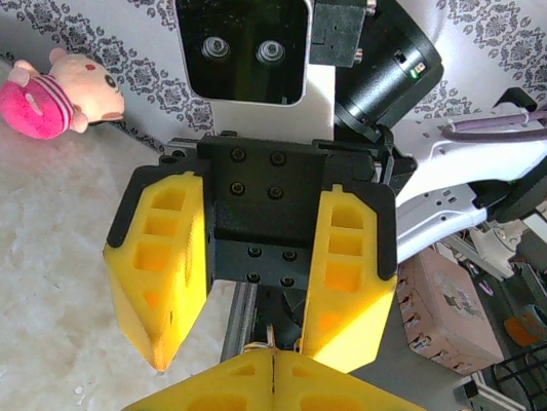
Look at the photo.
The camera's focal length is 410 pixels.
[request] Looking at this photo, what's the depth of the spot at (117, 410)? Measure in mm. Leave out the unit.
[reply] 398
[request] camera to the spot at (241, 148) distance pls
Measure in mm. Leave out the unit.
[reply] 159
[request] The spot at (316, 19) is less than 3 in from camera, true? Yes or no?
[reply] No
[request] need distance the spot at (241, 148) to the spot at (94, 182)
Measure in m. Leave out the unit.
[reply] 0.492
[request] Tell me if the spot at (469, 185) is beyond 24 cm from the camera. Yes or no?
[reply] Yes
